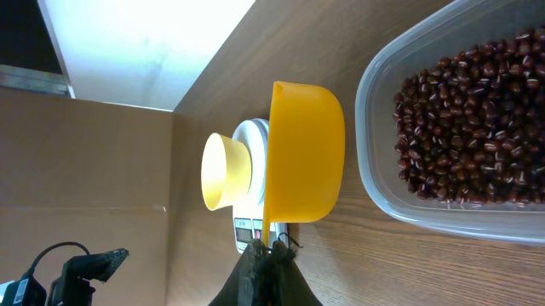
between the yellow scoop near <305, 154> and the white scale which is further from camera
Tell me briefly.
The white scale sits farther back.
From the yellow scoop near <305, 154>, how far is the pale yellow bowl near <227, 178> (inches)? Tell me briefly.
Just about 11.4 inches.
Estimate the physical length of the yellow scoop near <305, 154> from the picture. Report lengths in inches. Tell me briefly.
Looks like 2.2 inches.
